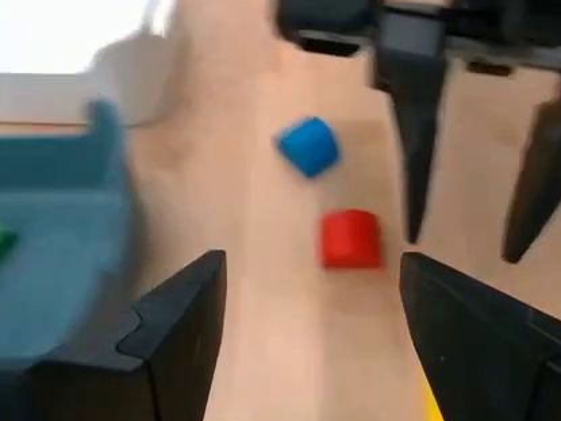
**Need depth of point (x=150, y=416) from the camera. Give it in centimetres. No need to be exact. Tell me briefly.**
The range from the camera to point (x=150, y=416) is 6 centimetres.

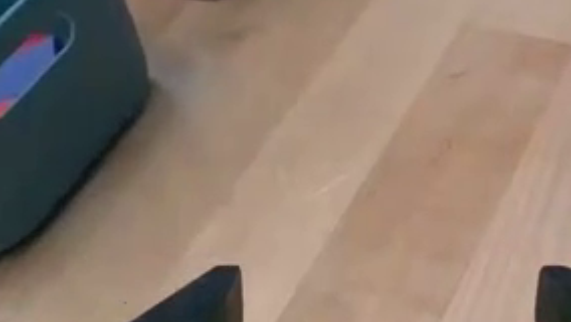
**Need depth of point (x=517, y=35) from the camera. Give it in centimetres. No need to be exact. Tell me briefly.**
The range from the camera to point (x=517, y=35) is 26 centimetres.

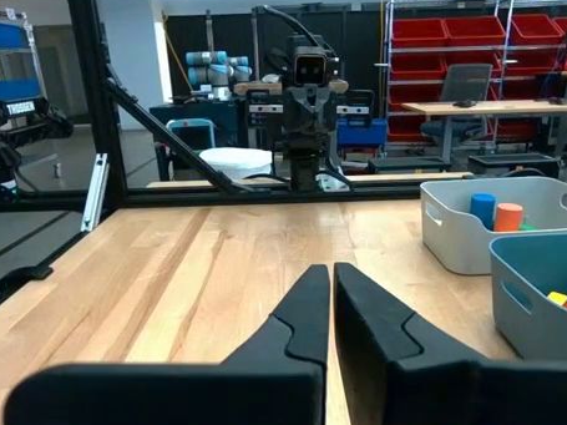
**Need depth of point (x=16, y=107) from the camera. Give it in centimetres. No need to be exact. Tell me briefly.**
The range from the camera to point (x=16, y=107) is 74 centimetres.

